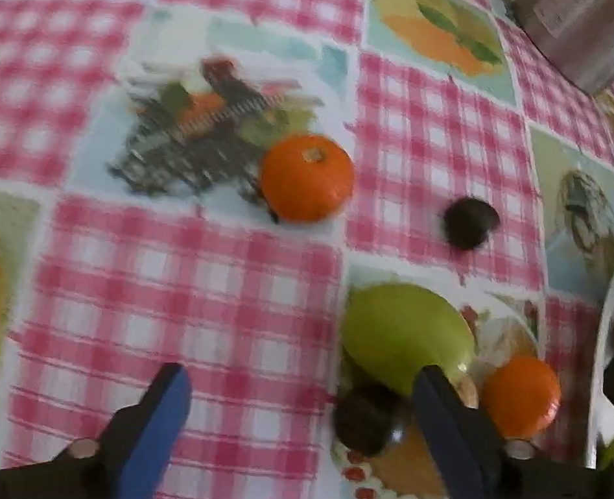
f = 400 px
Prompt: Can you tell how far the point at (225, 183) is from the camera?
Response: Around 0.16 meters.

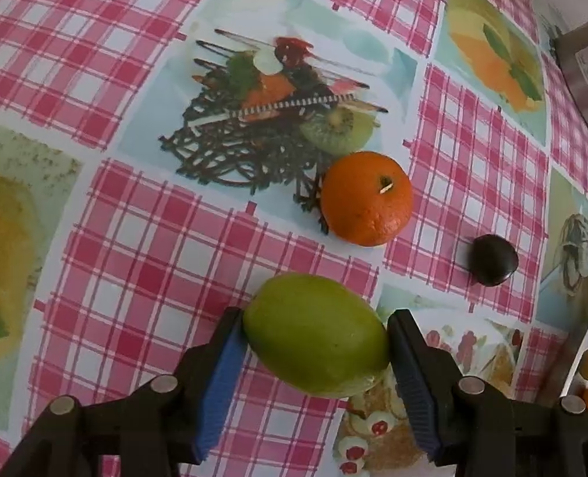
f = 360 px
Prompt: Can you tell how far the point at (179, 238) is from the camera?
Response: Around 0.13 meters.

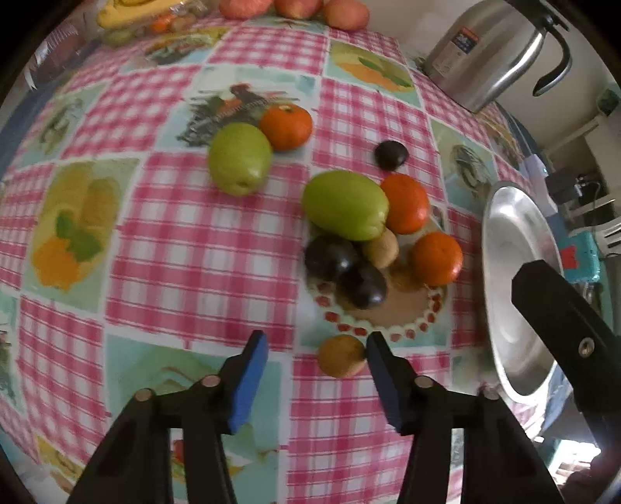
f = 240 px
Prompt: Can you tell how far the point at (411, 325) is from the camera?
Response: Around 0.15 meters.

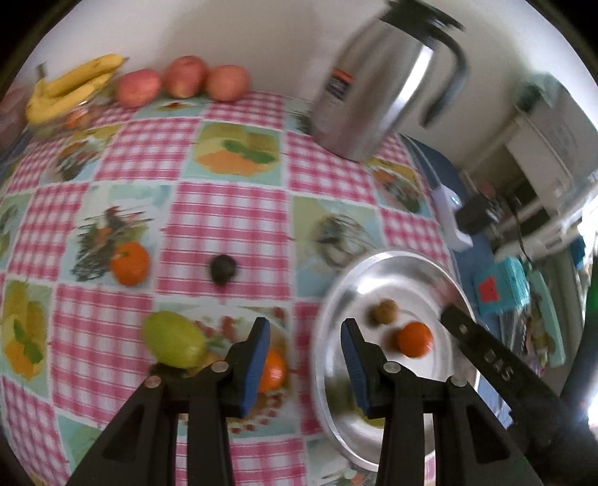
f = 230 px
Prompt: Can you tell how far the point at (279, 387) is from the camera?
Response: Around 0.17 meters.

